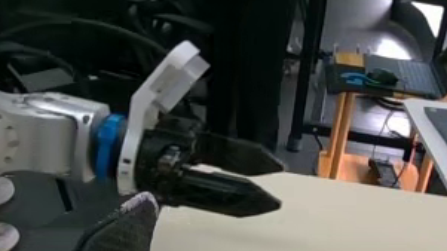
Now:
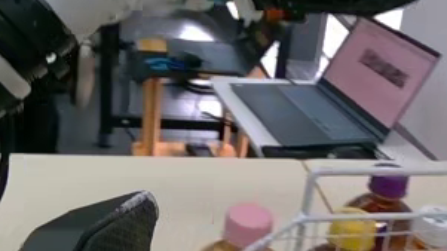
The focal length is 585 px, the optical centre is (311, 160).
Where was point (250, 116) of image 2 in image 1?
[440, 143]
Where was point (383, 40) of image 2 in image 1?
out of view
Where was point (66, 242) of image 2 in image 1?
on the gripper
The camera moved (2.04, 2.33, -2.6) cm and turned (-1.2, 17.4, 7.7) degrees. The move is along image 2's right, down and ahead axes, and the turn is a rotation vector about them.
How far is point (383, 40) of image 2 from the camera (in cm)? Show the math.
In image 1: out of view, so can't triangulate
Depth by eye ≈ 127.7 cm
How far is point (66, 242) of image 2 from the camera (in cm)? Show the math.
In image 1: it moves with the camera, so can't triangulate
Depth by eye ≈ 7.2 cm
